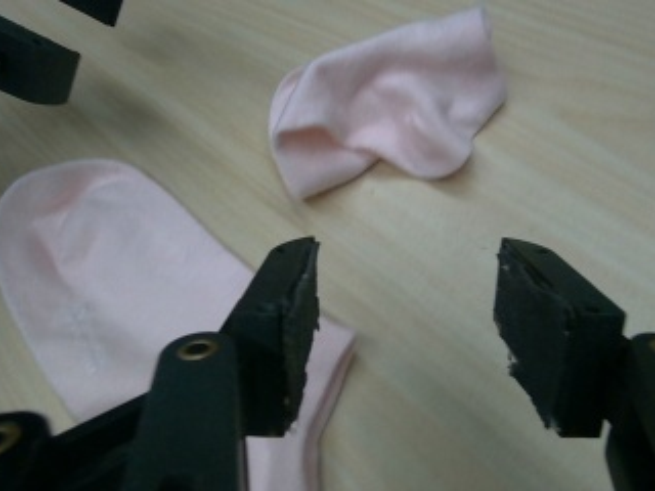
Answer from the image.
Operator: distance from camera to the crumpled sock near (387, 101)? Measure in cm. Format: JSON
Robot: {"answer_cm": 18.2}
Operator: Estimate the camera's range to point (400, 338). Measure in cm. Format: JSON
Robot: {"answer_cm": 15.5}
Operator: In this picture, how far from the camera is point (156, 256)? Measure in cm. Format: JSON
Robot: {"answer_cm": 19.6}
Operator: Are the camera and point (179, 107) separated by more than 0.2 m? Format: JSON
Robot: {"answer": true}
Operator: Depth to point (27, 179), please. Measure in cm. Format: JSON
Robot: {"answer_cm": 22.6}
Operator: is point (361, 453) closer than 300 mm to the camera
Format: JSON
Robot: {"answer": true}
